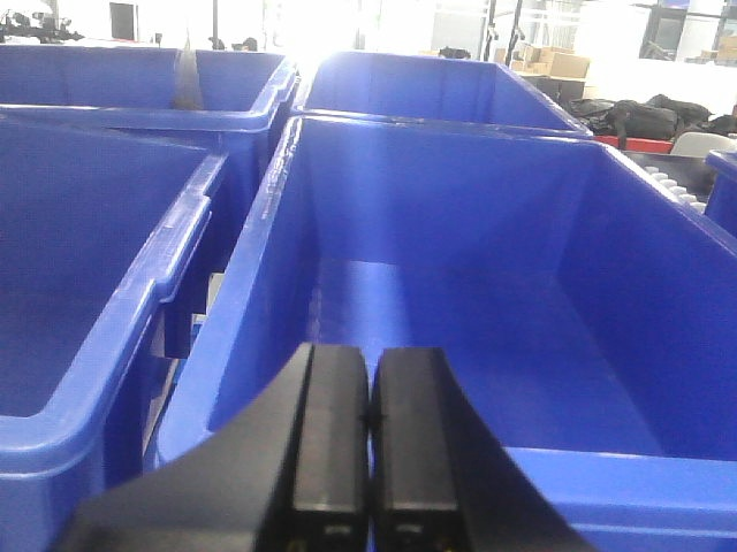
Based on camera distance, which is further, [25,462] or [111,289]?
[111,289]

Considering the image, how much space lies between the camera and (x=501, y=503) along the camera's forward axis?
71 mm

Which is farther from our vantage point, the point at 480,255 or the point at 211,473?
the point at 480,255

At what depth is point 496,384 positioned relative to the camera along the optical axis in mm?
507

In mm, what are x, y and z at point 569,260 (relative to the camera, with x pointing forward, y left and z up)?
(654, -246, -11)

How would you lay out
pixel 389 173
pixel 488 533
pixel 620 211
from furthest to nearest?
pixel 389 173 > pixel 620 211 > pixel 488 533

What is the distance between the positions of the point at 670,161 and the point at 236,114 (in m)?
0.951

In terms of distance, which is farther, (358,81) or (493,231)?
(358,81)

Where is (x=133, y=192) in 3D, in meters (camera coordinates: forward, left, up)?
(0.519, 0.202, 0.054)

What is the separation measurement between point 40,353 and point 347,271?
12.50 inches

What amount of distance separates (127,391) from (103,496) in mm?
228

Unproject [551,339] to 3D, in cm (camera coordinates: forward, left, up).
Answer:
(57.5, -19.7, -9.0)

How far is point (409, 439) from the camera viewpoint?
0.084 m

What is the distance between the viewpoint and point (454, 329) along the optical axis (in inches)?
22.71

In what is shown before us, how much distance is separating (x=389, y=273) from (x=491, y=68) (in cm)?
54.6

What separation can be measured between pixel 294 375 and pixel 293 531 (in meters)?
0.031

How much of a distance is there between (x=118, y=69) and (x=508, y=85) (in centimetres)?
61.2

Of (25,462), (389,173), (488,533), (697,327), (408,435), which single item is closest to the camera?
(488,533)

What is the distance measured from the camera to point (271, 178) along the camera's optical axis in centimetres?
44.7

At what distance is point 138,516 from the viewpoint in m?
0.061

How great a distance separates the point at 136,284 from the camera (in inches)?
11.98

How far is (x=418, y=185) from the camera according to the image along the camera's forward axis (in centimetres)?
64.4

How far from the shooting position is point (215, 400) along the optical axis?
0.231 m
